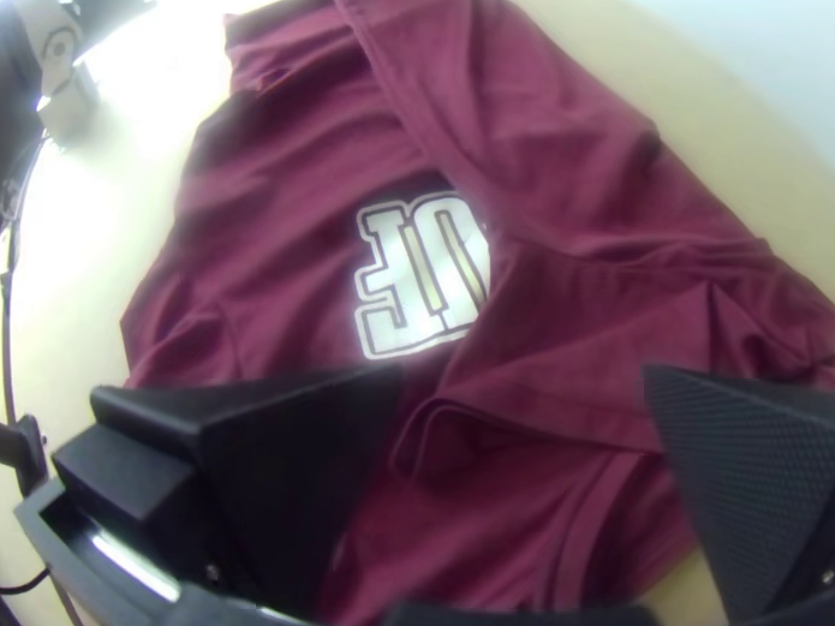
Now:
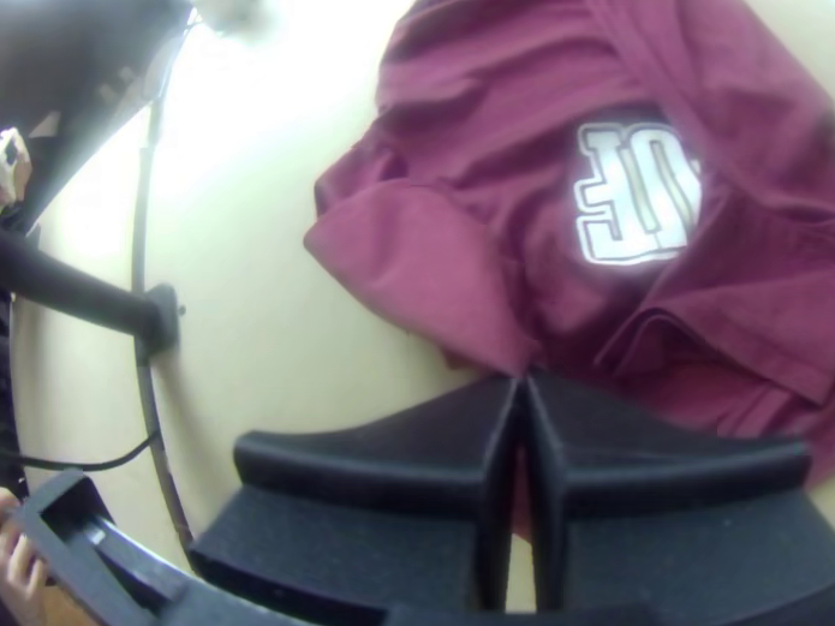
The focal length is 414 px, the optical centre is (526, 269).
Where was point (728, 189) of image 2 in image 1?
[518, 248]
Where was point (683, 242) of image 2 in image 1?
[473, 316]
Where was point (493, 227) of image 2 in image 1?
[274, 336]
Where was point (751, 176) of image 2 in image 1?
[553, 225]
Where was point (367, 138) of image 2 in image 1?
[159, 262]
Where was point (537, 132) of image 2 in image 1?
[316, 225]
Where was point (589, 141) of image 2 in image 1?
[369, 225]
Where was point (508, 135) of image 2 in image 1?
[288, 233]
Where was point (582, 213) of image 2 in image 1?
[362, 303]
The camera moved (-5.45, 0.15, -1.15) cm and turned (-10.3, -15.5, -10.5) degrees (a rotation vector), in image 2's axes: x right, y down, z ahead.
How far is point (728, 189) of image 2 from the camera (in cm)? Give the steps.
Match in image 1: (518, 248)
Lens distortion: too large to triangulate
Depth ≈ 21.0 cm
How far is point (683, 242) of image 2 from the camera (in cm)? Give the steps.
Match in image 1: (473, 316)
Lens distortion: too large to triangulate
Depth ≈ 20.5 cm
